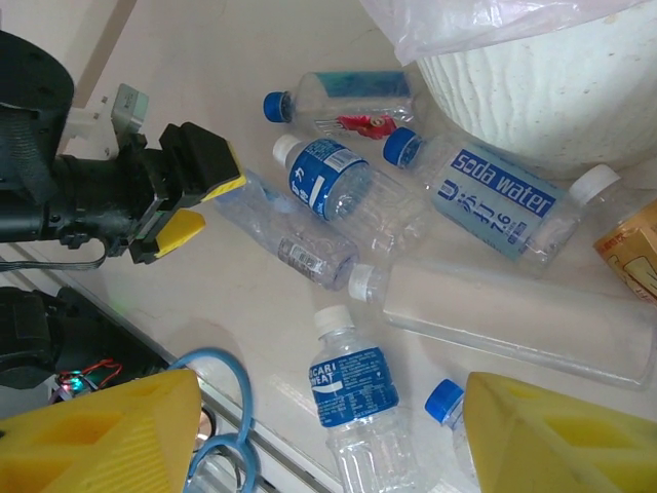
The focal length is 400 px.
From the viewpoint of this photo, the spot at pixel 358,261 is 34.3cm away.
Relative to the camera, the spot at pixel 547,451 sits at a depth of 6.1cm.
The Euclidean distance from the spot at pixel 353,364 to the spot at pixel 82,217 measures 21.4cm.
The scene depth at the spot at pixel 633,272 is 25.7cm.
Of the spot at pixel 341,296 and the spot at pixel 82,217, the camera is closer to the spot at pixel 82,217.
